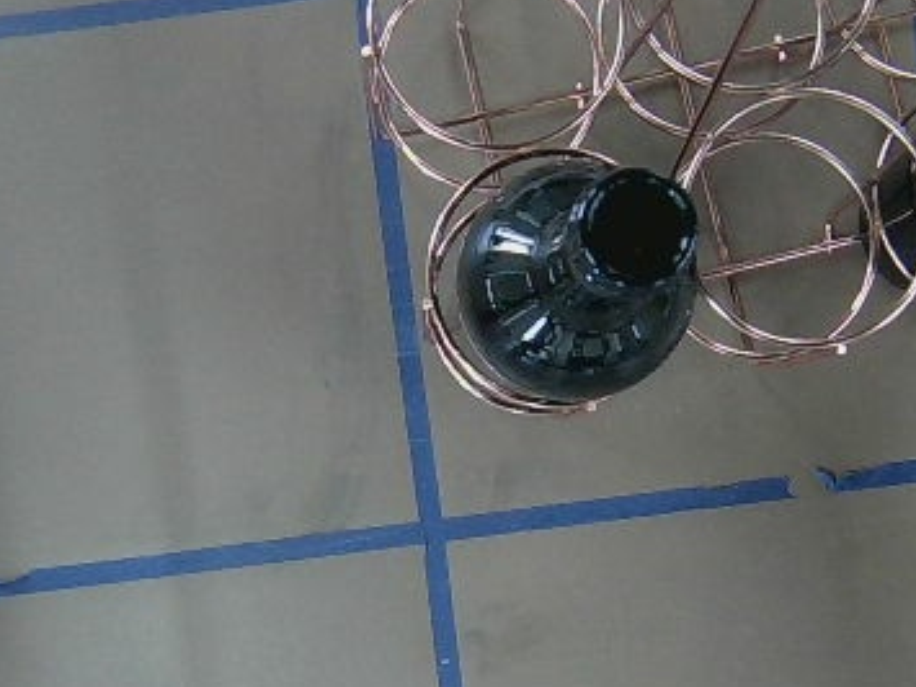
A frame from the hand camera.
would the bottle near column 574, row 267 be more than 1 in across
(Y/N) Y
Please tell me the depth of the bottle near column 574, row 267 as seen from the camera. 10.7 in
